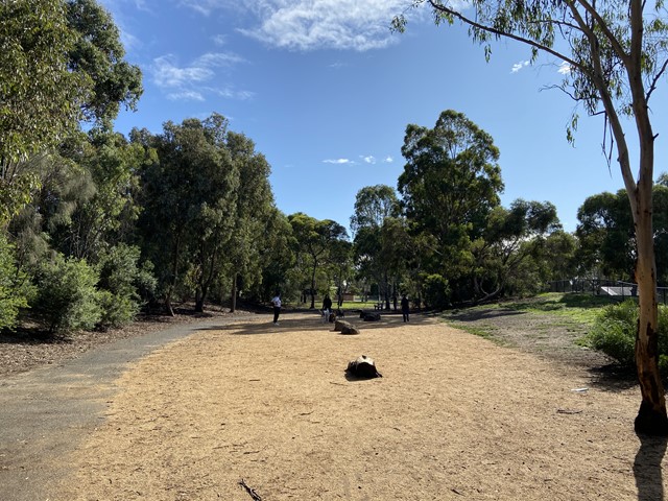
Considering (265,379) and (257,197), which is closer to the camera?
(265,379)

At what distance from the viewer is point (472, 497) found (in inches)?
147

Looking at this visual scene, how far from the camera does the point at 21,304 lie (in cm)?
1148

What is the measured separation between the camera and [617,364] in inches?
350

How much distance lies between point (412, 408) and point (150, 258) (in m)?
22.4

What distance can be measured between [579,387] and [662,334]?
6.02ft

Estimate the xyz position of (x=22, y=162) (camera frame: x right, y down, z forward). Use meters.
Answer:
(-8.28, -2.34, 11.62)

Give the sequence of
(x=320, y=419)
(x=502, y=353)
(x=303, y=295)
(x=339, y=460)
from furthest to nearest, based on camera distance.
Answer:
(x=303, y=295), (x=502, y=353), (x=320, y=419), (x=339, y=460)

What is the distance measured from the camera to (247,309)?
149 feet

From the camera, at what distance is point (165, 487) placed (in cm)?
395

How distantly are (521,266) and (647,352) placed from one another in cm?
3190

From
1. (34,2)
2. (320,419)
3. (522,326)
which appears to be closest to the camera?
(320,419)

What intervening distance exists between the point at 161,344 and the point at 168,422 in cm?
939

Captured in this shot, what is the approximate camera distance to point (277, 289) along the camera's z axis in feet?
159

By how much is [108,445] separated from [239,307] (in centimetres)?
4156

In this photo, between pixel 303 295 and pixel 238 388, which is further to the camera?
pixel 303 295

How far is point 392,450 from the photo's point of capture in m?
4.84

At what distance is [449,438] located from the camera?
5.19 m

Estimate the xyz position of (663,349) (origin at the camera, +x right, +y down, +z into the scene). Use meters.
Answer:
(5.82, 1.74, 7.73)

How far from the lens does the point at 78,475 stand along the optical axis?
13.7 ft

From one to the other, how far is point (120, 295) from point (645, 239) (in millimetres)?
19222

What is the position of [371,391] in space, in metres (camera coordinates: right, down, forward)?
(0.65, 2.49, 7.71)

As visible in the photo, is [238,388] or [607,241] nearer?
[238,388]
